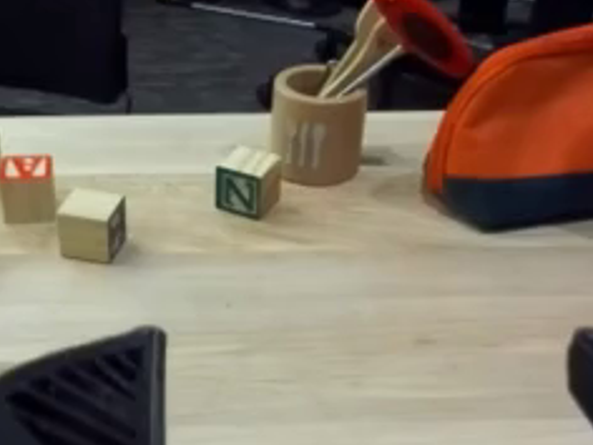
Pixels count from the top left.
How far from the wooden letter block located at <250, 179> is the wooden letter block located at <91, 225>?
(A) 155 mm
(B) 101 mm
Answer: B
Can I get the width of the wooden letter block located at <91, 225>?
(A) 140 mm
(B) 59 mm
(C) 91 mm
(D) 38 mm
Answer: D
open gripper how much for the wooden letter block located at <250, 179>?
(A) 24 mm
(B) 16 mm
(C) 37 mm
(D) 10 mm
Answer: C
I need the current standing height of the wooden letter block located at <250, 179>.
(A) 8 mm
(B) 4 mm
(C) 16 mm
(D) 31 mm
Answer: D
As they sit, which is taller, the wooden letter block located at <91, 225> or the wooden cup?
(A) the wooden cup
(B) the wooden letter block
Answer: A
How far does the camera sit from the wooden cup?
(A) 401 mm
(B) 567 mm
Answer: B
